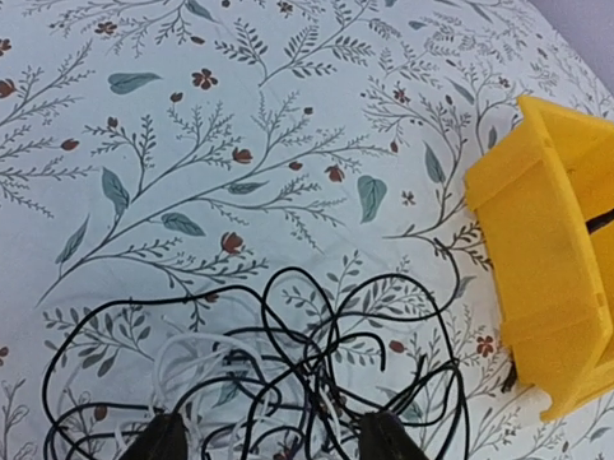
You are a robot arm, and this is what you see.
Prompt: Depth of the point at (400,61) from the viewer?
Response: about 32.2 cm

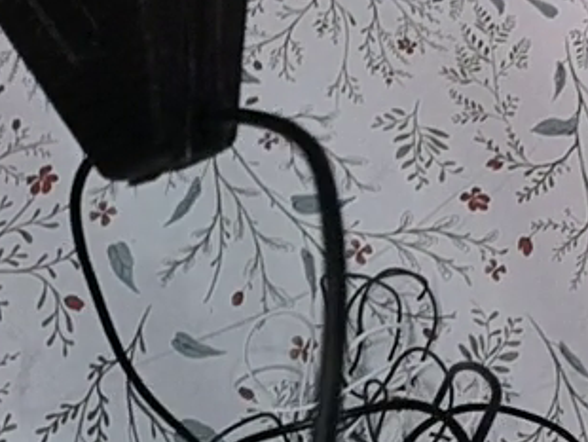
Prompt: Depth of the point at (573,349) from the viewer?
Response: about 31.8 cm

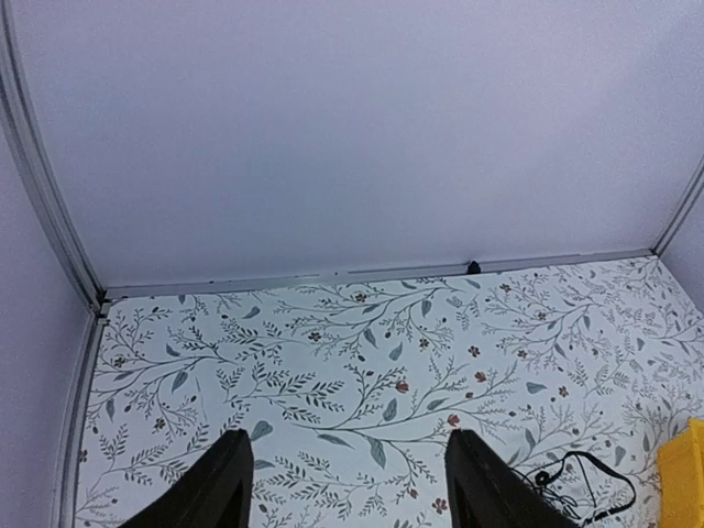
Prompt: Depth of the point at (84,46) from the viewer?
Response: about 27.7 cm

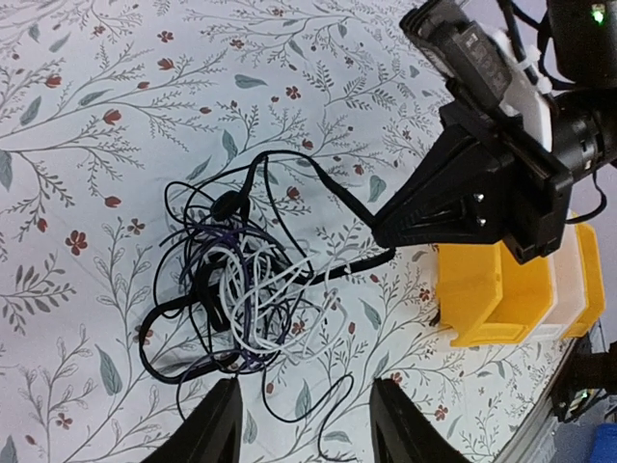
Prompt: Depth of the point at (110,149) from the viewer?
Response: about 21.8 cm

